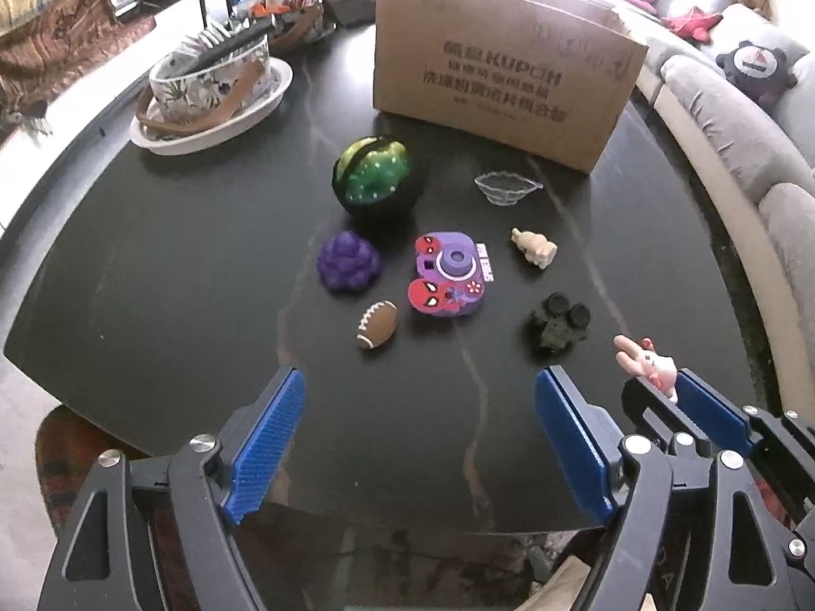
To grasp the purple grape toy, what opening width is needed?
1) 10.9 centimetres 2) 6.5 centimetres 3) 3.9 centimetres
3) 3.9 centimetres

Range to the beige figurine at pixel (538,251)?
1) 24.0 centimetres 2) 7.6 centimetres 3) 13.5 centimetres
1) 24.0 centimetres

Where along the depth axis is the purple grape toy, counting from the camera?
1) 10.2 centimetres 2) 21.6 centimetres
2) 21.6 centimetres

